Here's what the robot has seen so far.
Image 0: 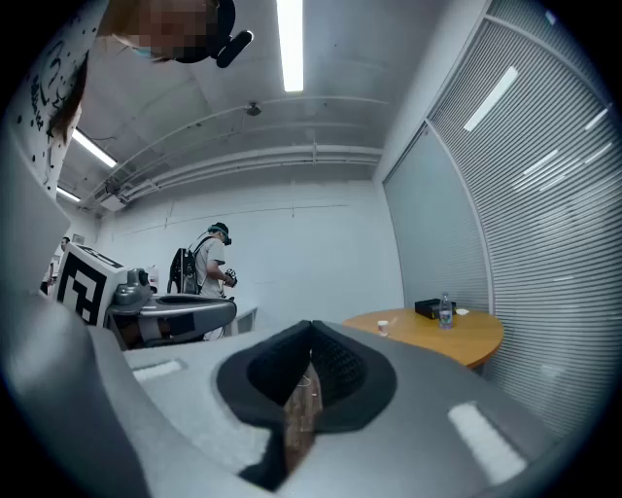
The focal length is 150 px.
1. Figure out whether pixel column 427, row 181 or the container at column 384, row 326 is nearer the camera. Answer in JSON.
{"value": "container at column 384, row 326"}
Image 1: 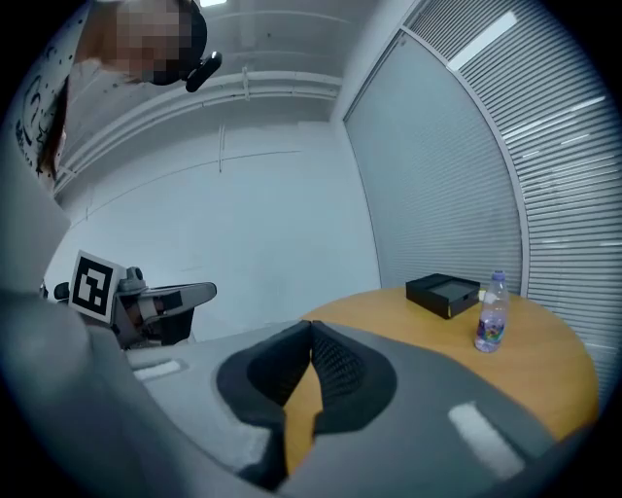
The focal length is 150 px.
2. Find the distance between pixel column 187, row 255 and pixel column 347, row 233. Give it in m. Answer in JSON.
{"value_m": 1.7}
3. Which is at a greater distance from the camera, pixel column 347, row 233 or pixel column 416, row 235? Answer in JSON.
{"value": "pixel column 347, row 233"}
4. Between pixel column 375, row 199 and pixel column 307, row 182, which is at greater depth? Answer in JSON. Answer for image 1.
{"value": "pixel column 307, row 182"}
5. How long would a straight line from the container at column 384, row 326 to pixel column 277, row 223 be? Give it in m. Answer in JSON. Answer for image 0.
{"value_m": 1.9}
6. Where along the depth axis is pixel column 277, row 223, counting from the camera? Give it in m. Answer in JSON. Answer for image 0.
{"value_m": 2.1}
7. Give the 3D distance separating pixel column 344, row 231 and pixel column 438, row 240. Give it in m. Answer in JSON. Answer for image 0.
{"value_m": 1.2}
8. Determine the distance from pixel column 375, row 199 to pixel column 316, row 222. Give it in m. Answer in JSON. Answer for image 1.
{"value_m": 0.6}
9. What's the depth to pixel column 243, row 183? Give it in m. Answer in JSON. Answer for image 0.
{"value_m": 2.3}
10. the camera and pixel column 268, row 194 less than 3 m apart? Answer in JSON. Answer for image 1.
{"value": true}
